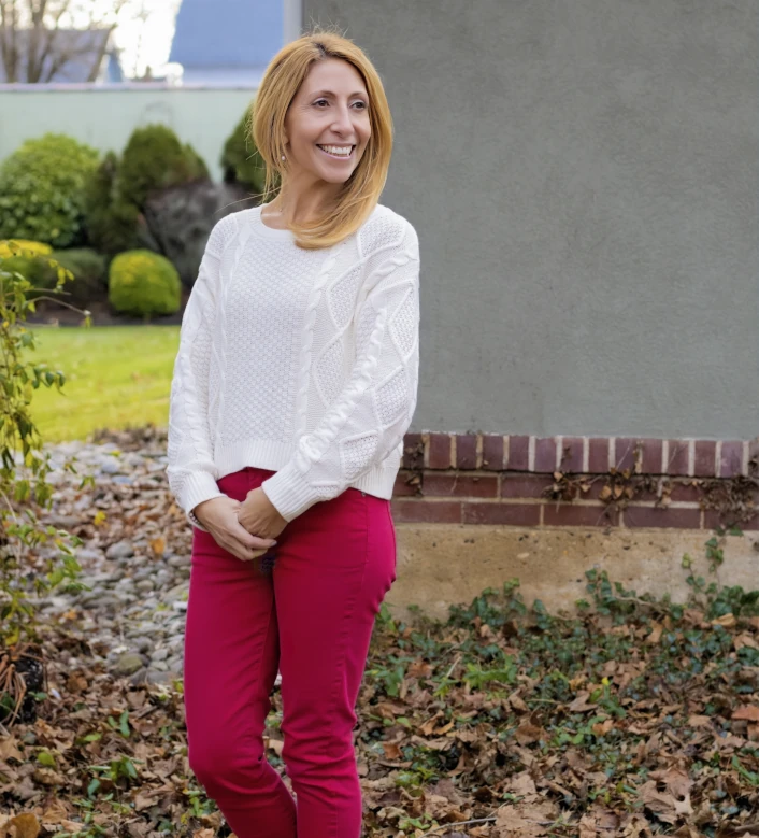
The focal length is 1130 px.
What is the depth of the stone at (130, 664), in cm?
438.7
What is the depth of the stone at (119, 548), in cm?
596.1
